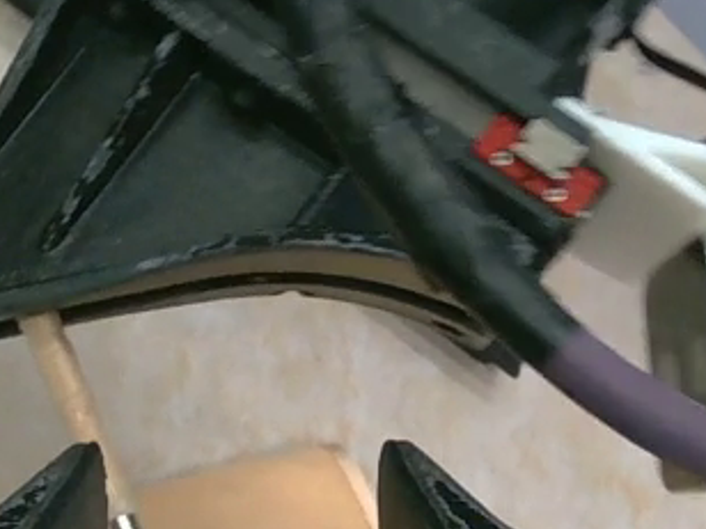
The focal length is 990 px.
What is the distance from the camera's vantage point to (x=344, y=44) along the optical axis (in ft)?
0.378

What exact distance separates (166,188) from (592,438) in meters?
0.450

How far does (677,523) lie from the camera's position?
2.025 feet

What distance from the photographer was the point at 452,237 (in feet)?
0.366

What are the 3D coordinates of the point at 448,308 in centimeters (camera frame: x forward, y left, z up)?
(19.3, -1.8, -0.9)

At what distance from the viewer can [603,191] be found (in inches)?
6.57

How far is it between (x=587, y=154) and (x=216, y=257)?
6.6cm

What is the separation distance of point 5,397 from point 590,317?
0.373m

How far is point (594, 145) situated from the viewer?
163mm

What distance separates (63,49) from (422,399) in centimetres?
34.1

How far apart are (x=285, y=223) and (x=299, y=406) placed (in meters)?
0.275

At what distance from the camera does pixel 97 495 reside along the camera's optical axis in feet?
0.414

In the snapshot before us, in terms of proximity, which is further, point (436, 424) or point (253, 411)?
point (436, 424)

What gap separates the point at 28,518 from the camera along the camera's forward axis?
0.354 feet

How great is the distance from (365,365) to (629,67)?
0.349 metres

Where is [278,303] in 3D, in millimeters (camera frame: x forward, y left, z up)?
(452, 35, -18)

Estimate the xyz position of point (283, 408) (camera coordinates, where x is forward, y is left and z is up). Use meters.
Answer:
(0.438, 0.032, -0.065)

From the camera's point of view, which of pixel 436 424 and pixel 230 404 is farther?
pixel 436 424

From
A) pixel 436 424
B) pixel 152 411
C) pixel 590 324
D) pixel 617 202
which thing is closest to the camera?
pixel 617 202

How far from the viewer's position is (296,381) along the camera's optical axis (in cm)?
44.7

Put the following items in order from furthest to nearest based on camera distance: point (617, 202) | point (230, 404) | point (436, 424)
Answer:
point (436, 424) > point (230, 404) > point (617, 202)

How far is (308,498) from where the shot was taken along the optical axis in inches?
15.72

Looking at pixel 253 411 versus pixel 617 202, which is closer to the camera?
pixel 617 202
